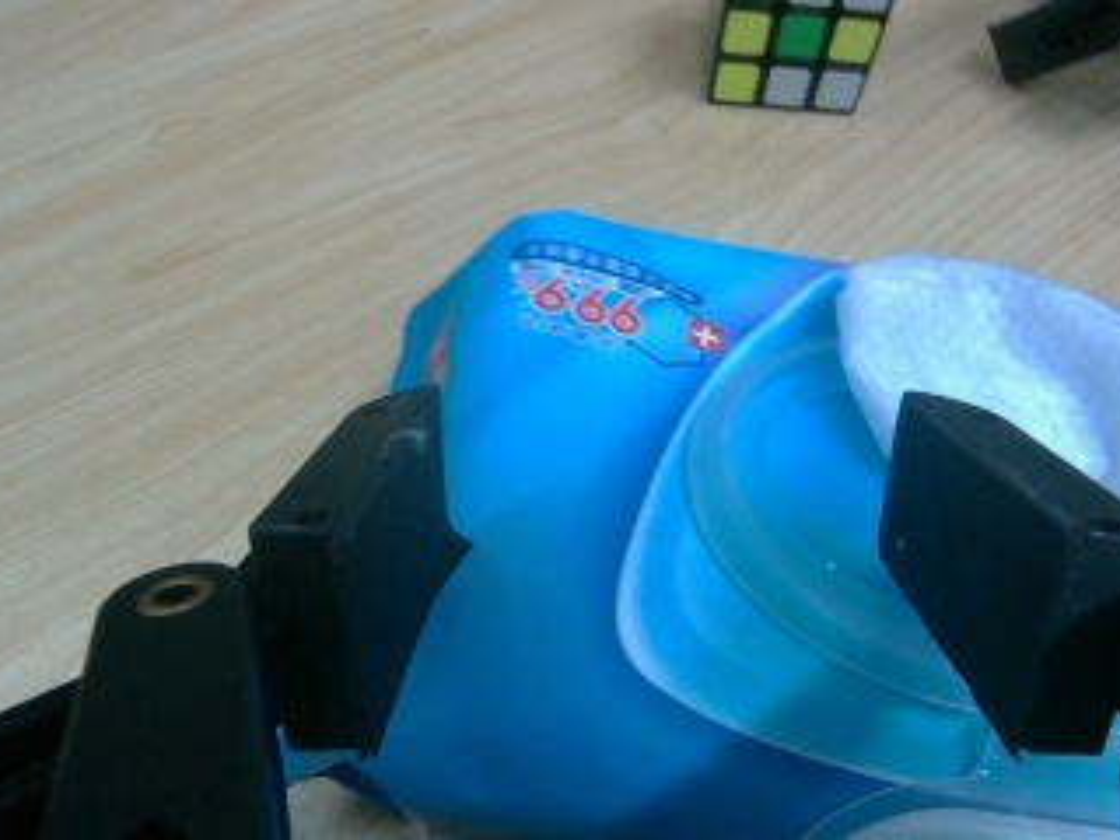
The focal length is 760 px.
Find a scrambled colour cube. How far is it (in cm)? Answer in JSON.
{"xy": [796, 43], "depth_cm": 26.0}
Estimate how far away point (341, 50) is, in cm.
29.1
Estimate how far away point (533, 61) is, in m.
0.292
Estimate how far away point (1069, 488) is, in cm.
7.3
